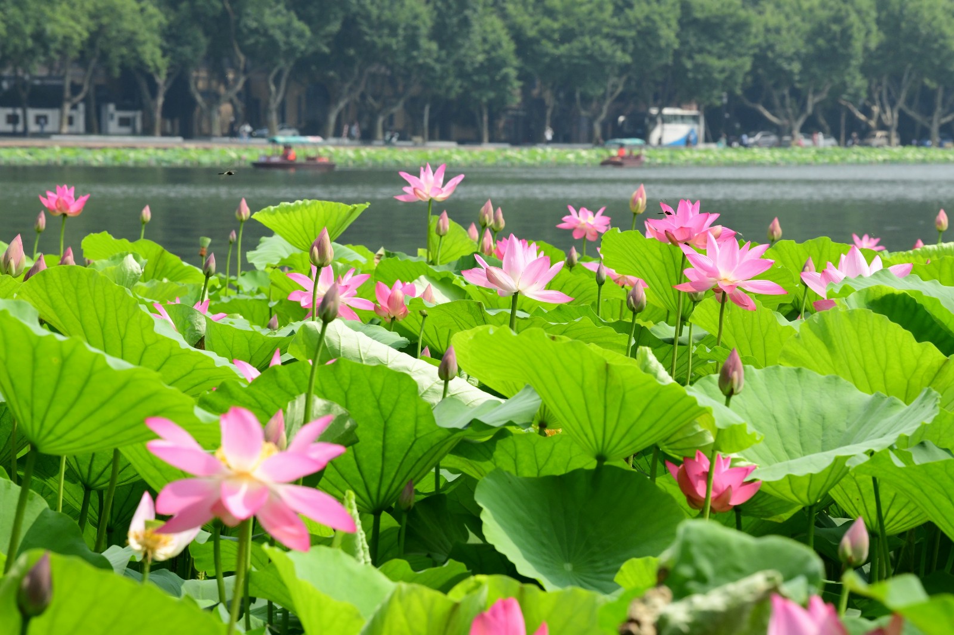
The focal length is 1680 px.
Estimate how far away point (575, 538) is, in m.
2.423
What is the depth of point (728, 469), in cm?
249.7
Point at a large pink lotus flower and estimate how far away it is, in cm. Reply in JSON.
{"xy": [247, 478], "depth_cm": 181.2}
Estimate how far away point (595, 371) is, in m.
2.379
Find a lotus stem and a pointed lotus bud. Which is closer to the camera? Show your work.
Lotus stem: pixel (239, 572), depth ≈ 190.0 cm
Pointed lotus bud: pixel (36, 588), depth ≈ 169.7 cm
Depths: 169.7 < 190.0
Closer to the camera: pointed lotus bud
